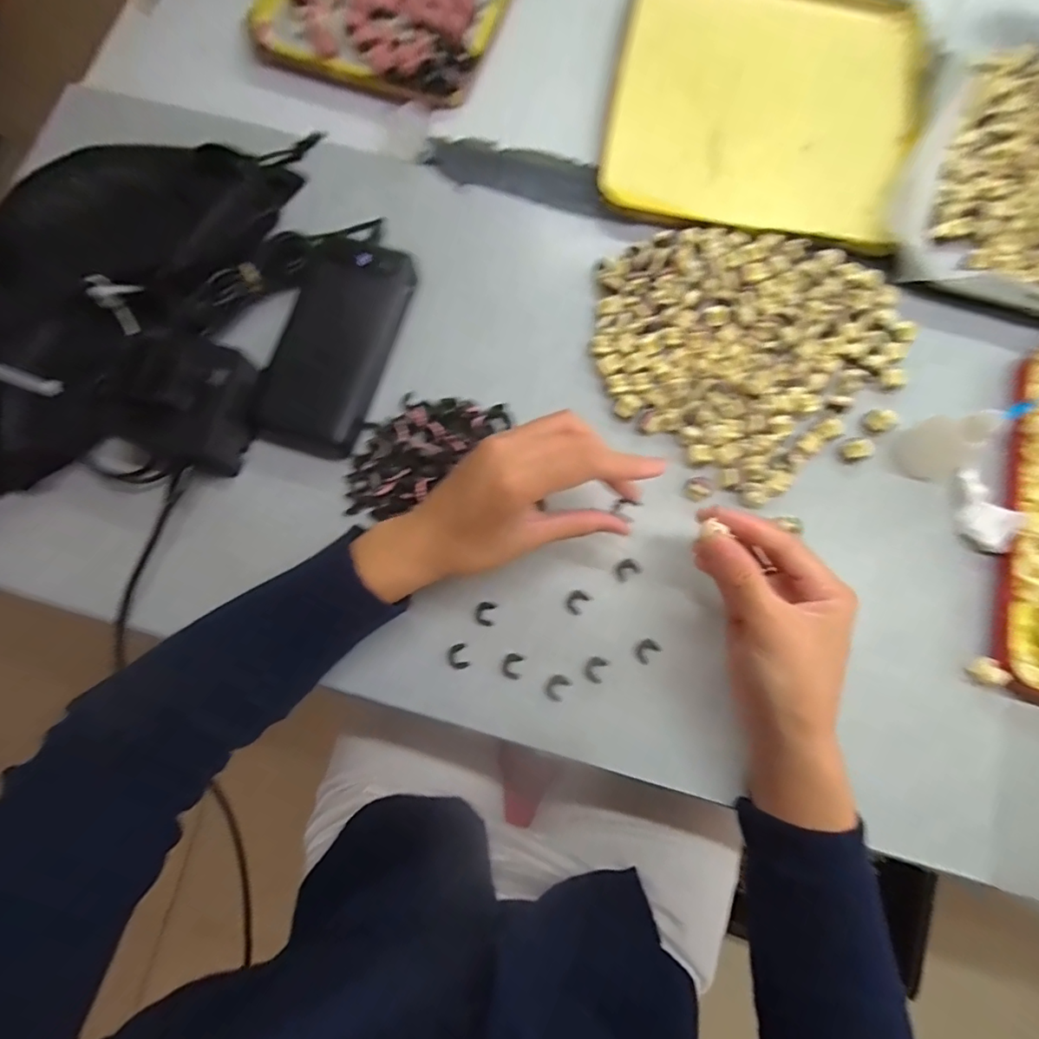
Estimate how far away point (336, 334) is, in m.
0.354
